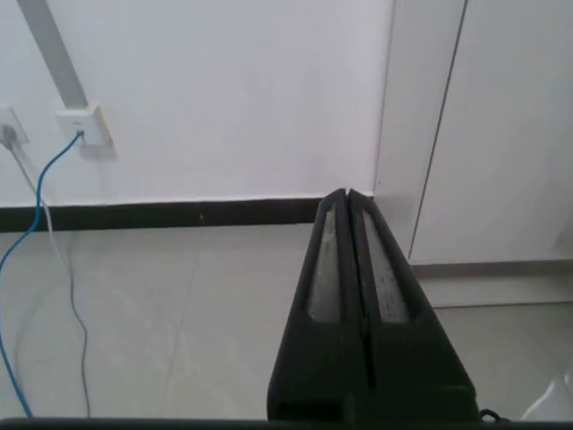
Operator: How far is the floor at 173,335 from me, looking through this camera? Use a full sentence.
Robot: Relative to the camera, the floor at 173,335 sits at a depth of 0.679m.
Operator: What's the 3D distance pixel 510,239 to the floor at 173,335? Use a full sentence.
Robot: The 3D distance between pixel 510,239 and the floor at 173,335 comes to 0.574m.
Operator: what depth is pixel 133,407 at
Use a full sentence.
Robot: The distance from the camera to pixel 133,407 is 0.598m.
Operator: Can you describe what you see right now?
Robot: My black gripper points towards a white wall with a dark baseboard, with a pale floor below, a white panel on the right, and blue and grey cables running from wall sockets on the left.
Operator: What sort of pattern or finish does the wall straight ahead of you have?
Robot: Plain and smooth
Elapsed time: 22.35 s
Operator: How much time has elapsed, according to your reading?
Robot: The elapsed time is 22.35 s.
